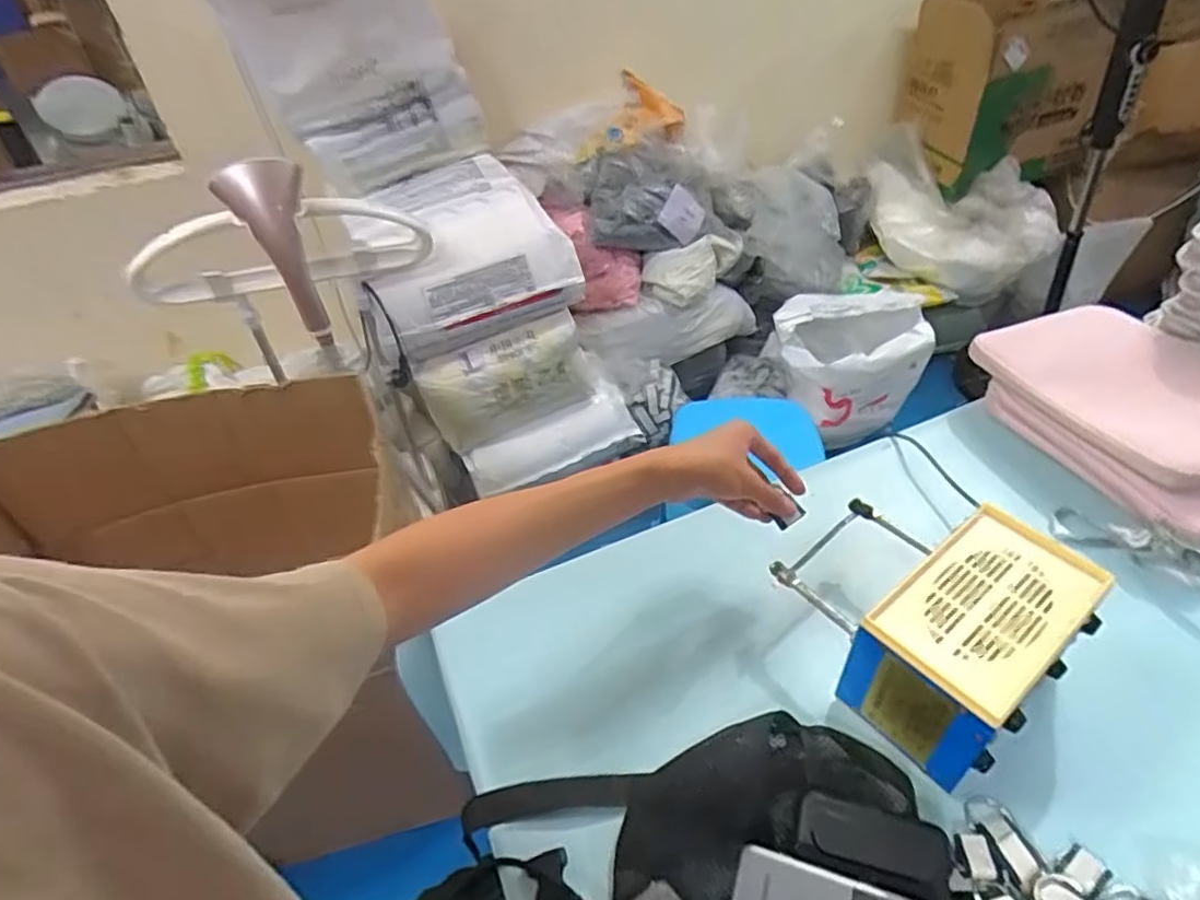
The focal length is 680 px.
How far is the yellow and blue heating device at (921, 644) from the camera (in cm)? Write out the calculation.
Edges: (805, 551), (1023, 724)
Actual size ≈ 23.6 cm
Size in pixels = √((1023 - 805)² + (724 - 551)²) = 278 px
Depth = focal length · actual size / size in pixels = 680 · 23.6 / 278 = 57.7 cm
